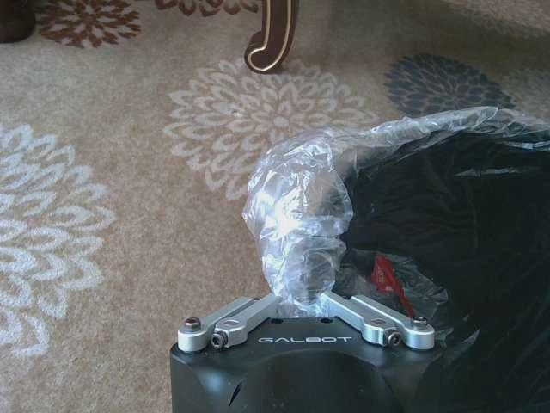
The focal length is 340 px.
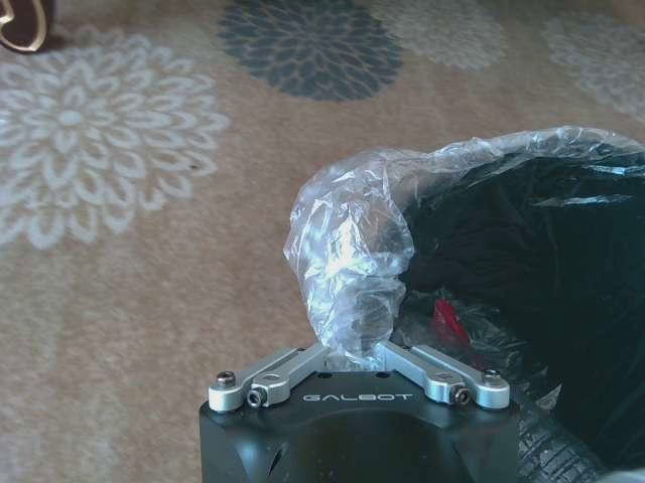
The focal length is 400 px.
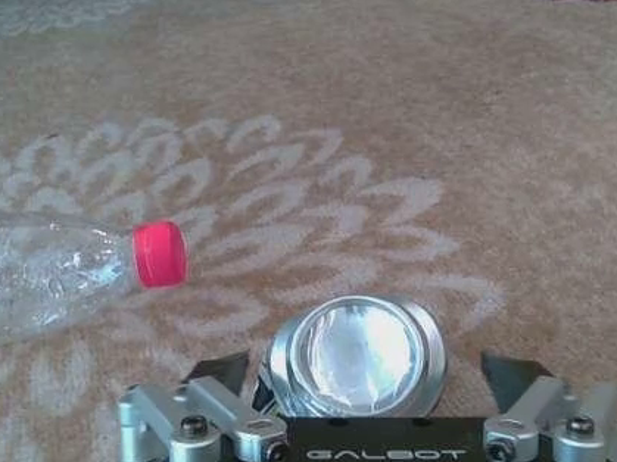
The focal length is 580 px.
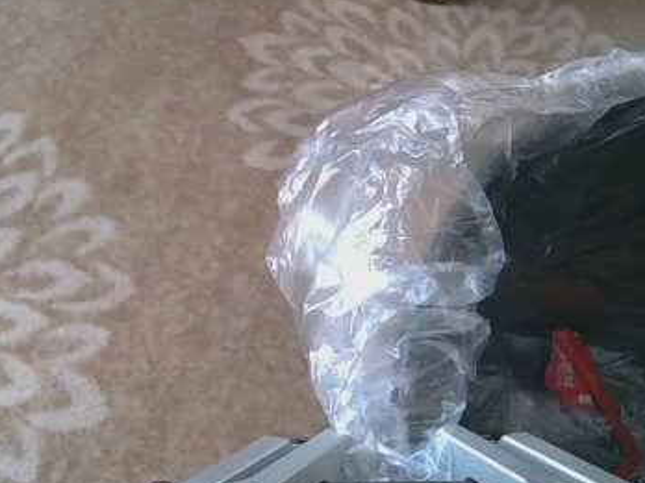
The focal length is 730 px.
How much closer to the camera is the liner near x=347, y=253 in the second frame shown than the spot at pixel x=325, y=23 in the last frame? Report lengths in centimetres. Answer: 59.2 cm.
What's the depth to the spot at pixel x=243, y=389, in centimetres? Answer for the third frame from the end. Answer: 12.8 cm.
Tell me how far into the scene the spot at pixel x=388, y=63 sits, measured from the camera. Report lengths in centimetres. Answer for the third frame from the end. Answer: 79.6 cm.
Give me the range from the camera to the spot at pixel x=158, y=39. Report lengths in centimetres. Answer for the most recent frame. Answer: 70.5 cm.
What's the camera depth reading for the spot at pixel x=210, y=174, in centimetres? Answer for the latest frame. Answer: 62.5 cm.
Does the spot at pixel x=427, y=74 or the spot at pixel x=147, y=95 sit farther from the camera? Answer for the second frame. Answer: The spot at pixel x=427, y=74.
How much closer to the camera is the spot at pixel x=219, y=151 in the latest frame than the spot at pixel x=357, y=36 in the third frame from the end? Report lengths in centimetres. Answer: 18.2 cm.
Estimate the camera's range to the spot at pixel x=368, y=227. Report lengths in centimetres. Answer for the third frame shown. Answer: 33.3 cm.
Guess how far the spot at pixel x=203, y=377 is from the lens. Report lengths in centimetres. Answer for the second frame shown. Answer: 44.3 cm.
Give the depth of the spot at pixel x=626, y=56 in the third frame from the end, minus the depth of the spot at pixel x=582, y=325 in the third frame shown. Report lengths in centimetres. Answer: 75.0 cm.
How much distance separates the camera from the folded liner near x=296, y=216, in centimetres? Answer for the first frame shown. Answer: 15.6 cm.
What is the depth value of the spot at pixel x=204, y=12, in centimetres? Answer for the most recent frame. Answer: 73.5 cm.
